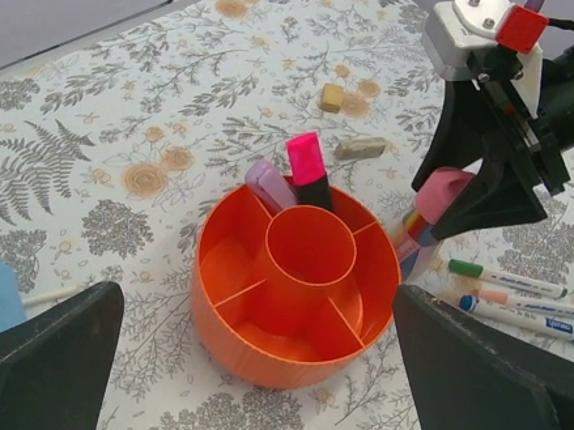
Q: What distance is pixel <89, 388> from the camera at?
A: 0.119 metres from the camera.
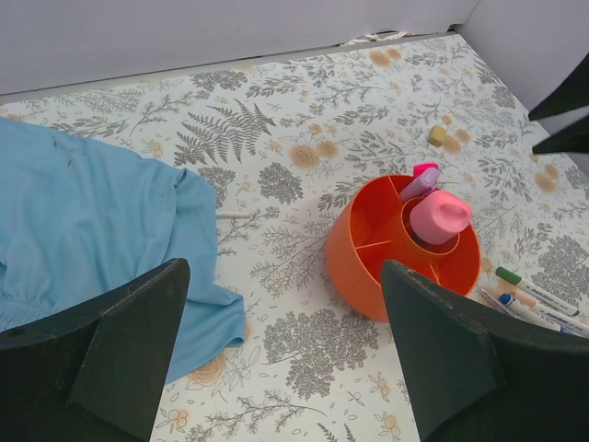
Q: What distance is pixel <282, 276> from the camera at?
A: 0.409 metres from the camera.
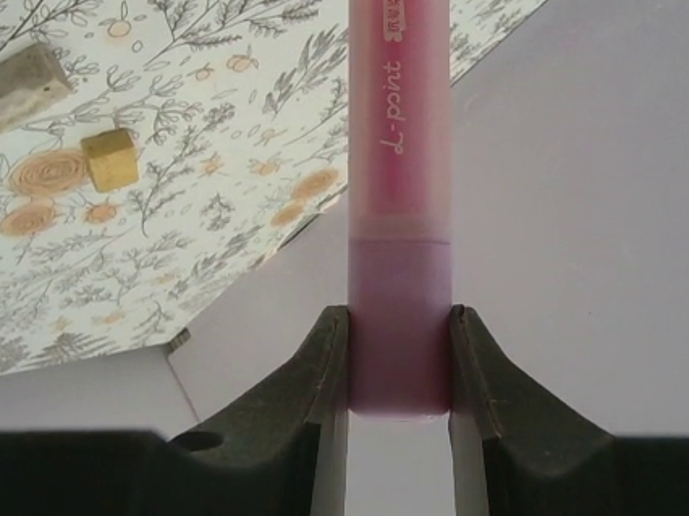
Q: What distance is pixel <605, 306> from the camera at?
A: 0.437 metres from the camera.
